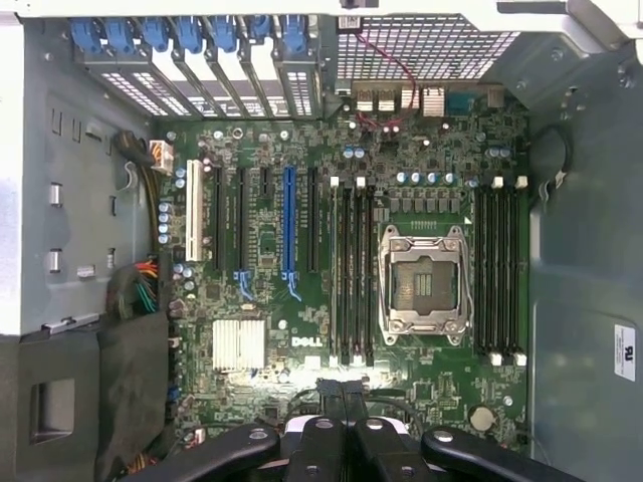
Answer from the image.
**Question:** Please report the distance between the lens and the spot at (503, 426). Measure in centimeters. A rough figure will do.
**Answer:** The camera is 34 cm from the spot at (503, 426).

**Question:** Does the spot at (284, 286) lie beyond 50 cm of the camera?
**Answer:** no

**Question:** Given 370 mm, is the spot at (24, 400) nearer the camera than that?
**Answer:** yes

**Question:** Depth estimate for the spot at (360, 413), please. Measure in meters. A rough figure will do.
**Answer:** 0.12 m.

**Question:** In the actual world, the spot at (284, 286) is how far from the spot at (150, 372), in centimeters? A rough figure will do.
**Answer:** My estimate is 12 cm.

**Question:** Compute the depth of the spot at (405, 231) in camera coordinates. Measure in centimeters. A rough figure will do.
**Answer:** Close to 34 cm.

